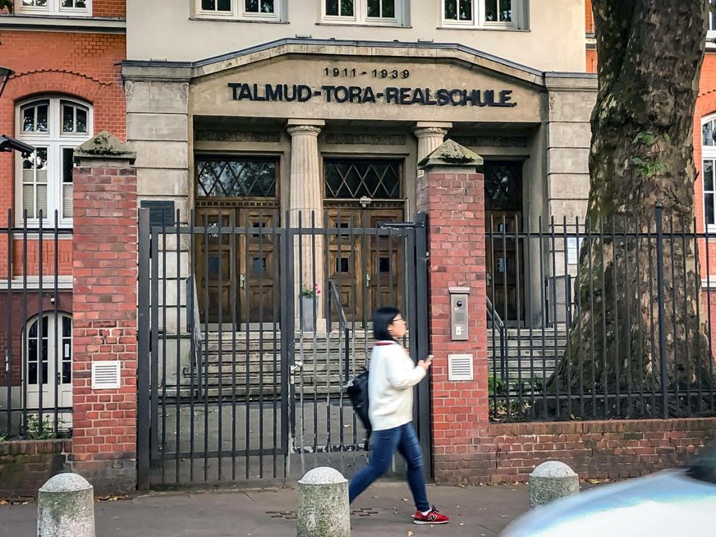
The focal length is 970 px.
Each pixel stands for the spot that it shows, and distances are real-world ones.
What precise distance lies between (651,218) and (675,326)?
4.38 feet

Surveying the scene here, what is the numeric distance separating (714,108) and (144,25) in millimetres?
12390

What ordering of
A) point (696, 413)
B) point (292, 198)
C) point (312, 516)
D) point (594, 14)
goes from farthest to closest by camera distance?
point (292, 198) > point (594, 14) > point (696, 413) > point (312, 516)

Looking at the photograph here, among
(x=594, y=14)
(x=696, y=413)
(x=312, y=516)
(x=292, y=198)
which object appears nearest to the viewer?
(x=312, y=516)

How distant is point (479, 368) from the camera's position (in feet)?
32.5

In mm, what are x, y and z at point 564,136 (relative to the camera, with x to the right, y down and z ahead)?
(4202, -2681, 19734)

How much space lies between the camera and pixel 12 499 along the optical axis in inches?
355

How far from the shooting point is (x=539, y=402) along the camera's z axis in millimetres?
10510

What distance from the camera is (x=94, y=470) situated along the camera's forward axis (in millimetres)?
9110

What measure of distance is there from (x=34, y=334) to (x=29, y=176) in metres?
3.21

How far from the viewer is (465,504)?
8.88 metres

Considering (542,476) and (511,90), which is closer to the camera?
(542,476)

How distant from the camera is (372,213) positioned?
2042cm

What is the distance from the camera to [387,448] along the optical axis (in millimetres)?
7693

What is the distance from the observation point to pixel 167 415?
13010 mm

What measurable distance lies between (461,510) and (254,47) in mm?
12212

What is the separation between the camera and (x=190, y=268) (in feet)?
32.4

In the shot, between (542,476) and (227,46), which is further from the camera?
(227,46)

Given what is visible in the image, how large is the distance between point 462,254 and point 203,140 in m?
10.7

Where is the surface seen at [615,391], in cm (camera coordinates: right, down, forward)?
(279, 133, 1050)

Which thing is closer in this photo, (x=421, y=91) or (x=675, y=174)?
(x=675, y=174)

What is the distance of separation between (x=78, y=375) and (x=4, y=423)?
354 cm

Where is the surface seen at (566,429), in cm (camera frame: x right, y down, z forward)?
(218, 167, 1012)
